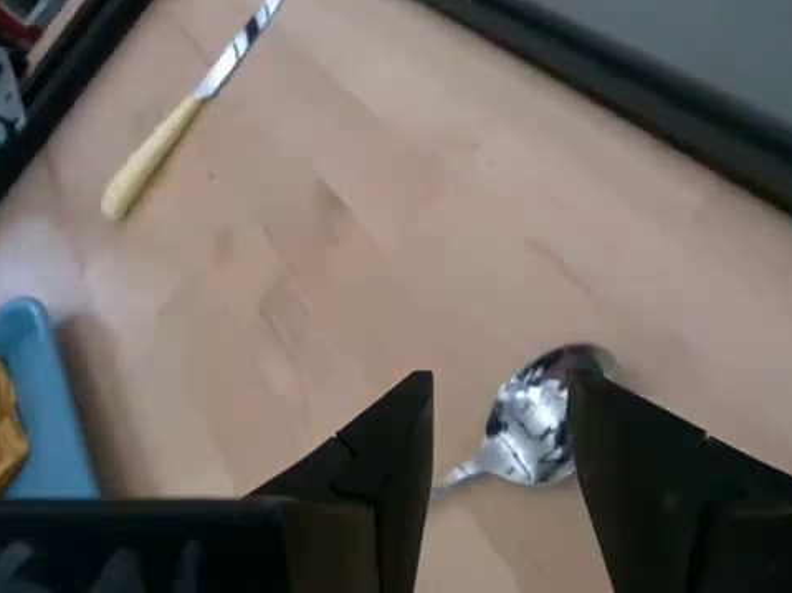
Look at the knife at [126, 185]: is the spoon at [523, 453] to its left or its right in the photo?
(a) left
(b) right
=> b
does moving the spoon at [523, 453] to the knife at [126, 185] mean bringing it closer to the camera or farther from the camera?
(a) farther
(b) closer
=> a
For moving the spoon at [523, 453] to the knife at [126, 185], state the direction in the image: up or down.
(a) up
(b) down
=> a
